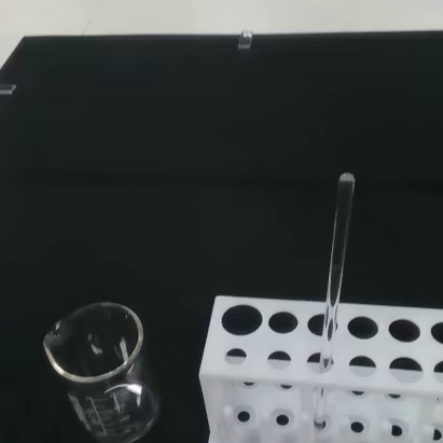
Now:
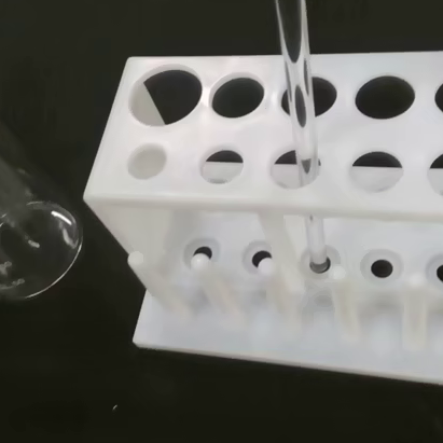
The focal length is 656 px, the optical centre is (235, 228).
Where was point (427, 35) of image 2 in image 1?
[372, 286]
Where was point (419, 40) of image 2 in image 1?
[368, 288]
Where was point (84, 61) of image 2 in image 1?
[153, 287]
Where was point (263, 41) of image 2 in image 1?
[272, 281]
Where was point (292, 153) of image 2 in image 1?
[317, 355]
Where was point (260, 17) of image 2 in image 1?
[269, 266]
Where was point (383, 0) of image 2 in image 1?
[344, 262]
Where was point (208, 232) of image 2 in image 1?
[247, 402]
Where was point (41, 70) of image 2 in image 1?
[123, 291]
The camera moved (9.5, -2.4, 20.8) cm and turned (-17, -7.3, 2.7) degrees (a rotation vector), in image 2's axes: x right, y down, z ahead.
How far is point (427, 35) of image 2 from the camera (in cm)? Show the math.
Match in image 1: (372, 286)
Lens distortion: small
With the camera's turn undone = (372, 286) rotated by (17, 7.3, -2.7) degrees = (464, 78)
Disparity in y = 78 - 35 = 43 px
Pixels from centre = 78 - 228 = -150 px
Depth = (focal length · move down - pixels from centre · move ahead) / disparity = (656 · (-2.4) - (-150) · 20.8) / 43 = (-1574.4 - (-3120)) / 43 = 1545.6 / 43 = 35.9 cm
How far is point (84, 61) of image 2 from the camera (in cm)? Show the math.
Match in image 1: (153, 287)
Lens distortion: small
With the camera's turn undone = (153, 287) rotated by (17, 7.3, -2.7) degrees = (235, 92)
Disparity in x = 235 - 84 = 151 px
Pixels from centre = 235 - 235 = 0 px
Depth = (focal length · move right - pixels from centre · move ahead) / disparity = (656 · 9.5 - 0 · 20.8) / 151 = (6232 - 0) / 151 = 6232 / 151 = 41.3 cm
